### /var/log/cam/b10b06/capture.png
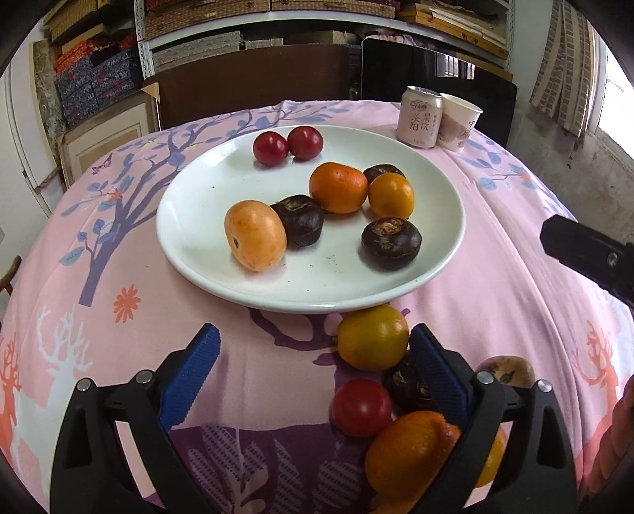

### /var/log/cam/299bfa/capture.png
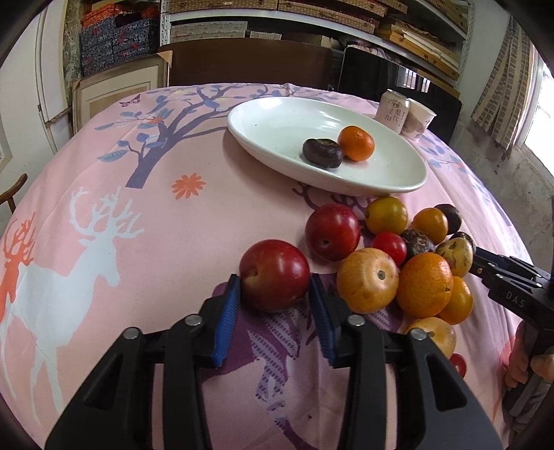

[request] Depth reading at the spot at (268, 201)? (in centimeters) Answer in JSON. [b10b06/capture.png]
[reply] {"answer_cm": 21.5}
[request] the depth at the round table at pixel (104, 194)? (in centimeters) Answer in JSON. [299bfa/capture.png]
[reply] {"answer_cm": 16.6}
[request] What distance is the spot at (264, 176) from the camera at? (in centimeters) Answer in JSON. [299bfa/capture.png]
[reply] {"answer_cm": 20.5}
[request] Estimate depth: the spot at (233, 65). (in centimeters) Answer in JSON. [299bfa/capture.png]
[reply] {"answer_cm": 81.8}
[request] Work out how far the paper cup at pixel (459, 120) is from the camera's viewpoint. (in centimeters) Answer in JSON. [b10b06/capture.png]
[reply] {"answer_cm": 27.3}
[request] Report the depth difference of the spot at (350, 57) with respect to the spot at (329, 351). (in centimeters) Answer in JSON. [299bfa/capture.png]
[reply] {"answer_cm": 189.6}
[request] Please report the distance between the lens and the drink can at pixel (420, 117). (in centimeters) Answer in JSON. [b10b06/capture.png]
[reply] {"answer_cm": 27.9}
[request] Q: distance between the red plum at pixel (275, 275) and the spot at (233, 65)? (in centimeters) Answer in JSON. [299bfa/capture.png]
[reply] {"answer_cm": 111.4}
